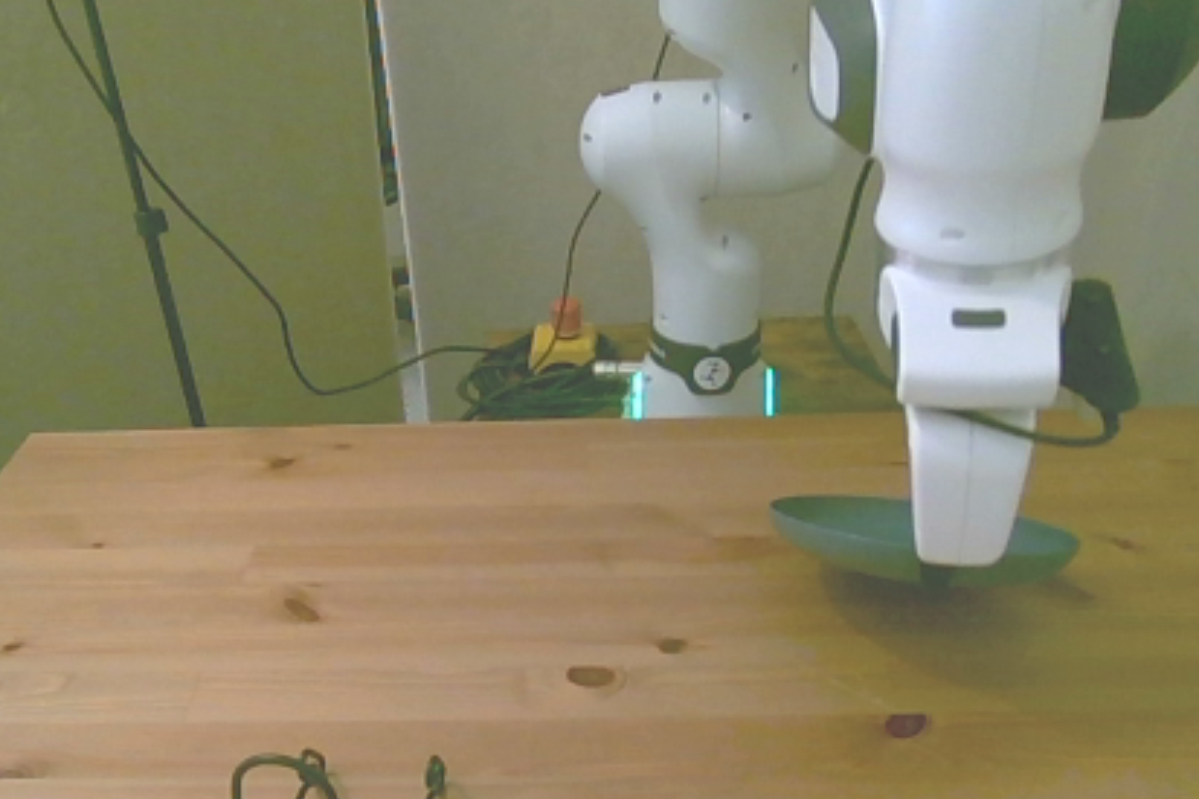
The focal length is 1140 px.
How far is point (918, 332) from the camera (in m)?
0.484
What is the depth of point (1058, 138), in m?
0.442
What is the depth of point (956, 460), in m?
0.483
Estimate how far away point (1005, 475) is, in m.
0.480
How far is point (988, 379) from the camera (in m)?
0.465
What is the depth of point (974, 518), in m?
0.495
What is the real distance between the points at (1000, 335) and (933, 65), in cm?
11.3
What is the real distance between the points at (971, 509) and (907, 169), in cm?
14.6
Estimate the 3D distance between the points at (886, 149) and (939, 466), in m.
0.136
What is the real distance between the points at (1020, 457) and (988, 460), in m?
0.013
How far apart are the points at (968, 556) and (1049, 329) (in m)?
0.104
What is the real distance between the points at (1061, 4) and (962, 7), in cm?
3.4
